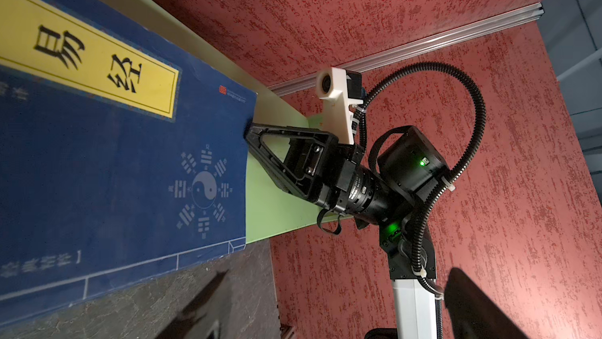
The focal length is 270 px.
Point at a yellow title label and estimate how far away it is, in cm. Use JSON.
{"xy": [114, 76], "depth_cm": 13.9}
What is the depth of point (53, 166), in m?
0.112
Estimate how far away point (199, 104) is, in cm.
19.3
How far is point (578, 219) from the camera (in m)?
0.722
